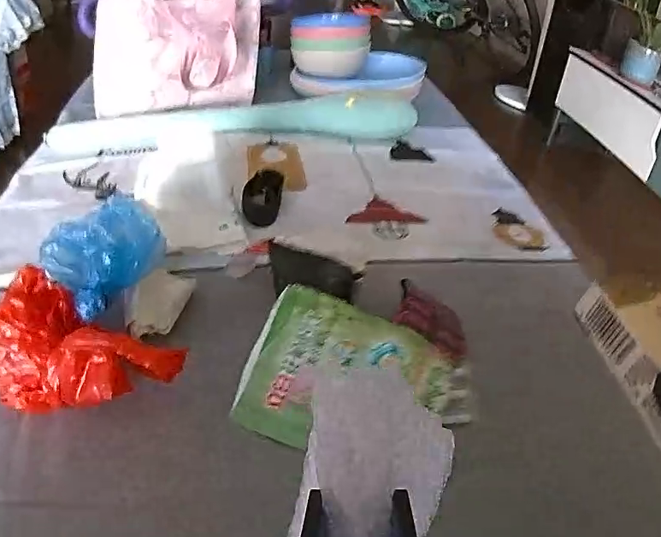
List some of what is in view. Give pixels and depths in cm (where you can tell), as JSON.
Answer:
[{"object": "crumpled red plastic bag", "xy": [61, 351], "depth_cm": 27.0}, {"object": "green wrapper", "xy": [349, 357]}, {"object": "blue plastic bag", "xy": [103, 249], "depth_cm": 31.5}, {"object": "grey desk", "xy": [35, 527], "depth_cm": 22.9}]

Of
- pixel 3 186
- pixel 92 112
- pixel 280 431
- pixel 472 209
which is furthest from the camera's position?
pixel 3 186

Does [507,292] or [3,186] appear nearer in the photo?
[507,292]

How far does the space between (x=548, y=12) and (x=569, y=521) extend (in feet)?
7.286

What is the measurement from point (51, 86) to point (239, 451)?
2.436 metres

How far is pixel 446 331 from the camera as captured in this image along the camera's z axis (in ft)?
1.141

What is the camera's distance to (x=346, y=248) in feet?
1.474

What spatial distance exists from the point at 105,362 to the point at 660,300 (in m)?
0.270

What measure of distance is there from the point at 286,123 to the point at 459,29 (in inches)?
126.39

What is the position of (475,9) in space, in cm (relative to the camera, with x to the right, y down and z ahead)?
(77.4, -150.7, 266.4)

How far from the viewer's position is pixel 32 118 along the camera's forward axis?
5.891ft

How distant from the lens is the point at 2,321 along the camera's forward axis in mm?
269

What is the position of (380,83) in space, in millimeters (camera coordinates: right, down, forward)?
(64, -251, 677)

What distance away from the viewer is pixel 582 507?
264 mm

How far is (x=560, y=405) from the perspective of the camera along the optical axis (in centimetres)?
32.8

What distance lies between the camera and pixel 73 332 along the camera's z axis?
11.04 inches

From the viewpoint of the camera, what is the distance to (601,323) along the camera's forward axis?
175 millimetres

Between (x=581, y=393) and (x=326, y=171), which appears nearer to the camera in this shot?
(x=581, y=393)
